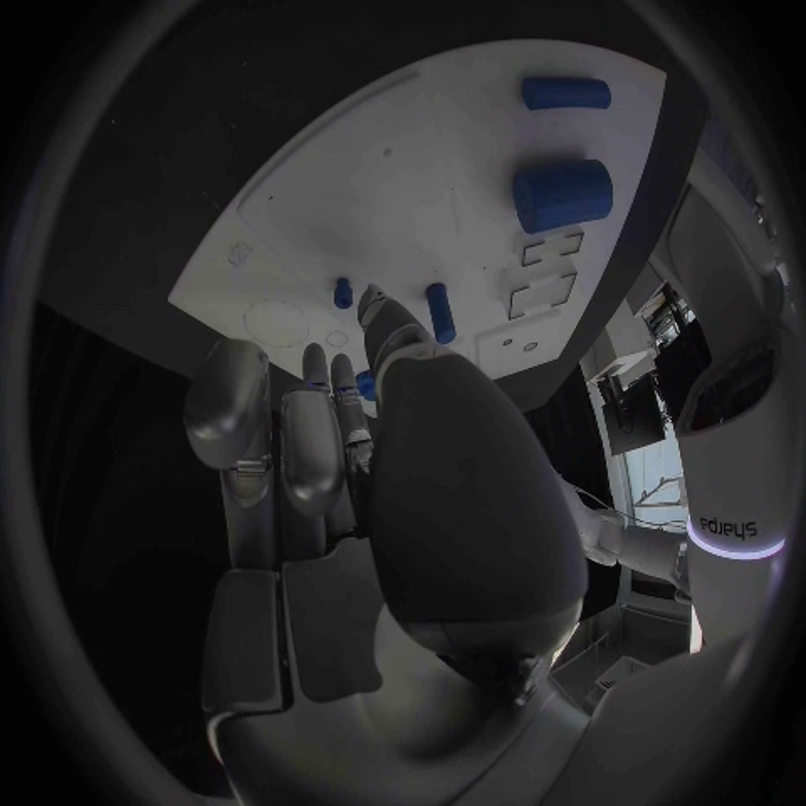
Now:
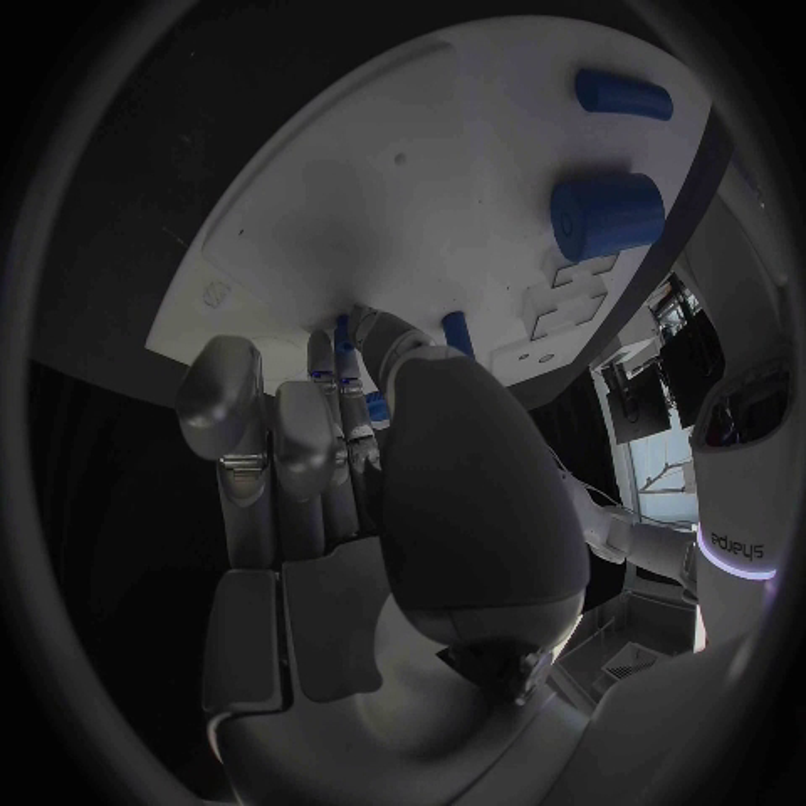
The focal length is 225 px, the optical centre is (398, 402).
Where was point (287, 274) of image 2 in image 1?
[302, 238]
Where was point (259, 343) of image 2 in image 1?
[270, 306]
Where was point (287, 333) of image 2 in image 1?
[295, 297]
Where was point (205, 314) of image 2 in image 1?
[227, 274]
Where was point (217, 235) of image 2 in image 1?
[253, 201]
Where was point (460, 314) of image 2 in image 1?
[442, 287]
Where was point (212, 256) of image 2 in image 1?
[246, 216]
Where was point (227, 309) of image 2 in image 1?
[247, 271]
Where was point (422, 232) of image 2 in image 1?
[405, 211]
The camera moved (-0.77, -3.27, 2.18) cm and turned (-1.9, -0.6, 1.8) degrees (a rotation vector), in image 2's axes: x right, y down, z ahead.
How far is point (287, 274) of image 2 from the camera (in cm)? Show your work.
Match in image 1: (302, 238)
Lens distortion: too large to triangulate
Depth by eye ≈ 8.9 cm
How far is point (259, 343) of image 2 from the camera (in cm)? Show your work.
Match in image 1: (270, 306)
Lens distortion: too large to triangulate
Depth by eye ≈ 14.4 cm
